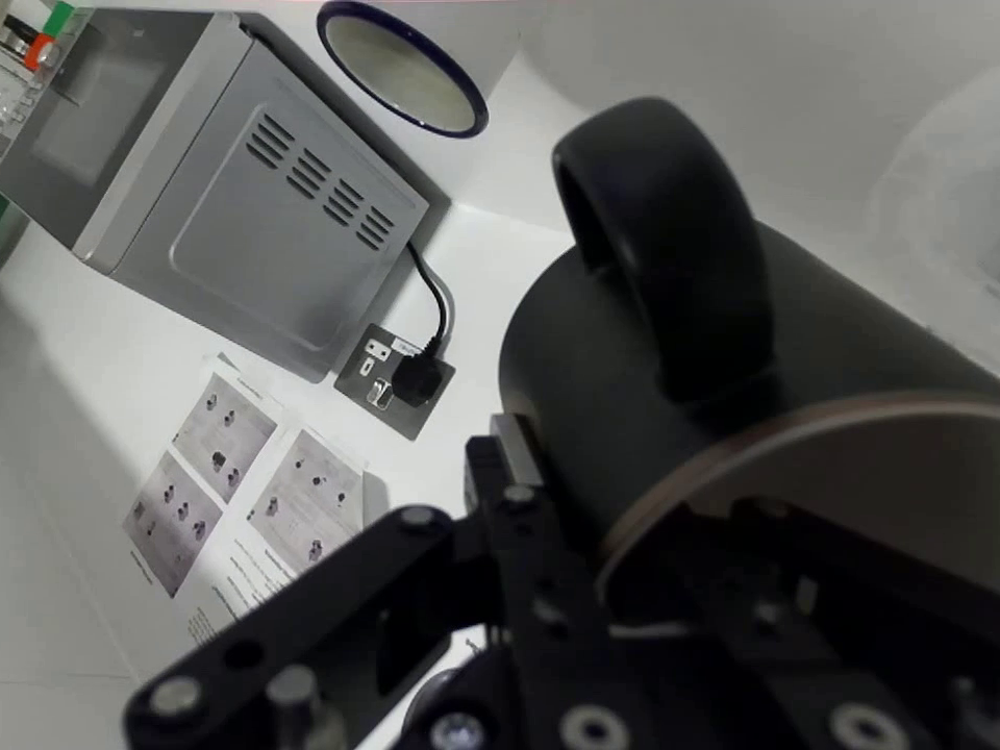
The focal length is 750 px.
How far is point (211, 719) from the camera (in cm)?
8.2
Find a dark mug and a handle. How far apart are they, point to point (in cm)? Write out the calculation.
Dark mug: at (717, 378), depth ≈ 12.4 cm
Handle: at (661, 222), depth ≈ 11.7 cm
Offset across the image ≈ 2.7 cm
Depth offset = 12.4 − 11.7 = 0.7 cm
Straight-line distance = √(offset across the image² + depth offset²) = √(2.7² + 0.7²) = 2.8 cm
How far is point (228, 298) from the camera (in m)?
0.62
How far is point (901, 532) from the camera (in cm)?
16.6
